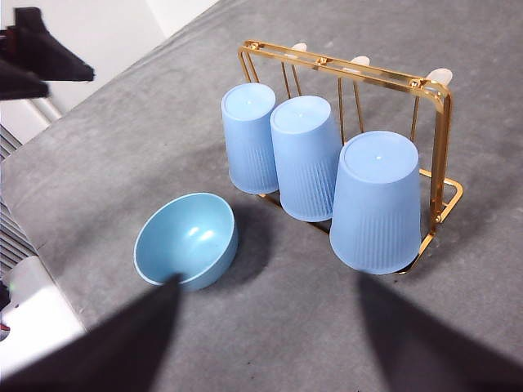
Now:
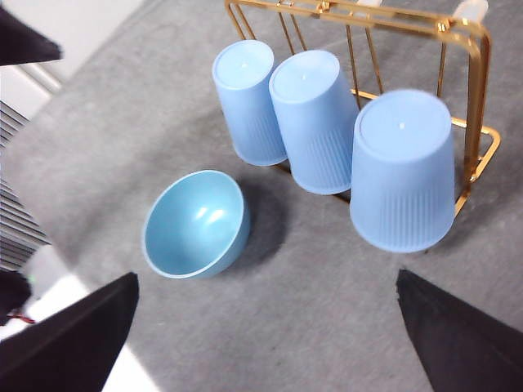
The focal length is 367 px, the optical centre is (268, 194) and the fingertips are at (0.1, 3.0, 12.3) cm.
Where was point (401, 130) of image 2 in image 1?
[378, 160]
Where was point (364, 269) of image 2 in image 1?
[339, 293]
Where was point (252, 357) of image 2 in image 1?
[227, 370]
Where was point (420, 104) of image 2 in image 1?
[394, 140]
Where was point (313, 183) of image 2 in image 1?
[299, 209]
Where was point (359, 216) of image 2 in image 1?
[337, 237]
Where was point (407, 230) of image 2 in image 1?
[378, 251]
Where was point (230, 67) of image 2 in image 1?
[237, 102]
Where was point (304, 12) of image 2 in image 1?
[304, 64]
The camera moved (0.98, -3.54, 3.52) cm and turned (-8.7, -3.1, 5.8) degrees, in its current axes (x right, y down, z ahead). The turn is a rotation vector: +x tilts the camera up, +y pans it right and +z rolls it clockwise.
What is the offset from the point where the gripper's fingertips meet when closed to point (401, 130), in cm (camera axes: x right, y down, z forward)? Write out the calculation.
Match in image 1: (378, 160)
Lens distortion: small
Without the rotation = (378, 160) rotated by (8.7, 3.1, -5.8) degrees = (396, 89)
Disparity in y = 89 - 130 = -41 px
Pixels from centre = 89 - 194 = -105 px
Depth = (focal length · move down - pixels from centre · move ahead) / disparity = (367 · (-3.54) - (-105) · 3.52) / (-41) = (-1299.18 - (-369.6)) / (-41) = -929.58 / (-41) = 22.7 cm
Right of the camera = (x - centre x) · depth / focal length = (401 - 268) · 22.7 / 367 = 8.2 cm
Down from the camera = (y - centre y) · depth / focal length = (130 - 194) · 22.7 / 367 = -4.0 cm
Offset = (right, down, depth) - fingertips = (8.2, -4.0, 22.7) - (0.1, 3.0, 12.3) = (8.1, -7.0, 10.4) cm
Between the fingers? no
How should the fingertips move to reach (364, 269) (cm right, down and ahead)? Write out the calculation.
Match in image 1: (339, 293)
Lens distortion: small
Without the rotation = (339, 293) rotated by (8.7, 3.1, -5.8) degrees = (364, 228)
Disparity in y = 228 - 269 = -41 px
Pixels from centre = 228 - 194 = 34 px
Depth = (focal length · move down - pixels from centre · move ahead) / disparity = (367 · (-3.54) - 34 · 3.52) / (-41) = (-1299.18 - 119.68) / (-41) = -1418.86 / (-41) = 34.6 cm
Right of the camera = (x - centre x) · depth / focal length = (364 - 268) · 34.6 / 367 = 9.1 cm
Down from the camera = (y - centre y) · depth / focal length = (269 - 194) · 34.6 / 367 = 7.1 cm
Offset = (right, down, depth) - fingertips = (9.1, 7.1, 34.6) - (0.1, 3.0, 12.3) = (9.0, 4.1, 22.3) cm
Between the fingers? no
